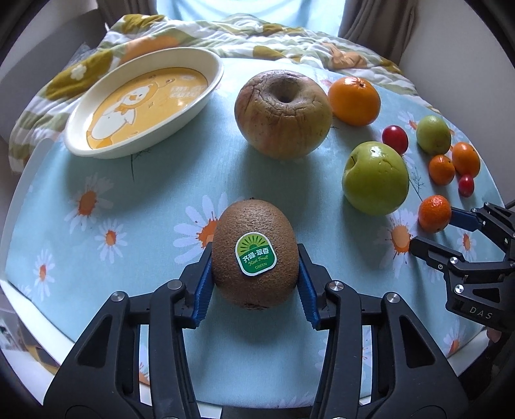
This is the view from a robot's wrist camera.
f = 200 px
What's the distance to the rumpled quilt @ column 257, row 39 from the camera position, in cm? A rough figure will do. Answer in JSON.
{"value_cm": 72}
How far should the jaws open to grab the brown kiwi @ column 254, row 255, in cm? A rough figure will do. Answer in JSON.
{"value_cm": 4}
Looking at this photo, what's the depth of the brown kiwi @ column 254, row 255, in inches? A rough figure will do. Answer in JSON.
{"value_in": 4}
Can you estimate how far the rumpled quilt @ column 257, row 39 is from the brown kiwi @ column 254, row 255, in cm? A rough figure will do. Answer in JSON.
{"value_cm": 100}
